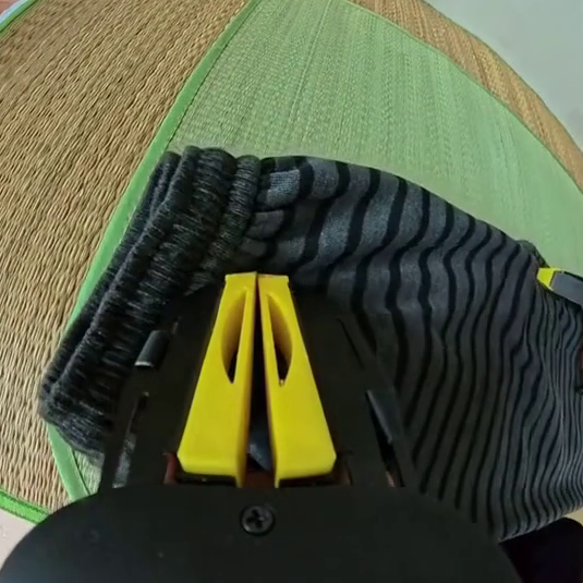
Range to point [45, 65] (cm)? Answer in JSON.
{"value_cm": 19.2}
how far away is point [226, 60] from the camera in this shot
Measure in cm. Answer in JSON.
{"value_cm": 26.8}
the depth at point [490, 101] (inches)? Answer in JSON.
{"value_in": 18.1}
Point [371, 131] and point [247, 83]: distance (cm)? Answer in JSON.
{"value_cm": 14.6}
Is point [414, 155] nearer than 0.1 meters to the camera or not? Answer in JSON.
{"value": false}
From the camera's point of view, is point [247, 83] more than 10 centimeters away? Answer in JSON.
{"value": true}
